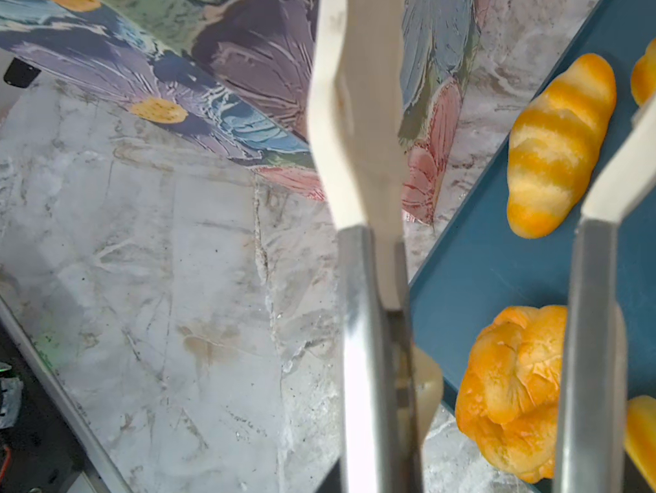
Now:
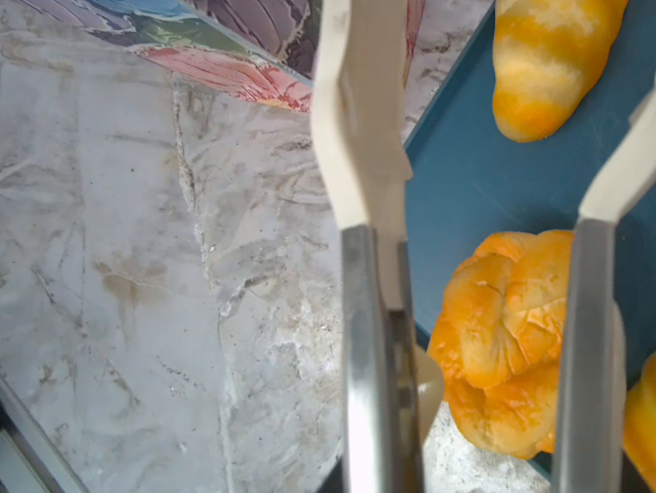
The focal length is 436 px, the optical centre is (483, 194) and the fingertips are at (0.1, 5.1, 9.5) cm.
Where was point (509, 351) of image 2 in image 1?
[520, 395]
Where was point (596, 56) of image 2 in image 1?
[580, 181]
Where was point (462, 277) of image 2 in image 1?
[485, 340]
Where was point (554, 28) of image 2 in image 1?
[551, 161]
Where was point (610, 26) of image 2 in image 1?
[590, 160]
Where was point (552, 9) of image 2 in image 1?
[550, 148]
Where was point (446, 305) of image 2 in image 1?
[473, 361]
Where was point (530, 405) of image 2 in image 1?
[536, 435]
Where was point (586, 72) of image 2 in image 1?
[573, 192]
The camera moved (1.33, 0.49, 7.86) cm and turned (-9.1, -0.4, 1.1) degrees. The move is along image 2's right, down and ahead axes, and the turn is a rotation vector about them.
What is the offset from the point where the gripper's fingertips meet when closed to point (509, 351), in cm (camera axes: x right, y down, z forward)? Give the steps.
Match in image 1: (520, 395)
Lens distortion: small, but non-square pixels can throw off triangulation
Depth ≈ 17.5 cm
Right of the camera ≈ 1.0 cm
Down from the camera ≈ 5.9 cm
From the fingertips = (right, down, depth) − fingertips = (1.0, 5.9, 17.5) − (0.1, 5.1, 9.5) = (0.9, 0.8, 8.0) cm
Between the fingers? no
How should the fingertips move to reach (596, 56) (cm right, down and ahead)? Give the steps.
Match in image 1: (580, 181)
Lens distortion: small, but non-square pixels can throw off triangulation
Depth ≈ 20.4 cm
Right of the camera ≈ 5.3 cm
Down from the camera ≈ -6.0 cm
From the fingertips = (right, down, depth) − fingertips = (5.3, -6.0, 20.4) − (0.1, 5.1, 9.5) = (5.2, -11.1, 10.9) cm
Between the fingers? no
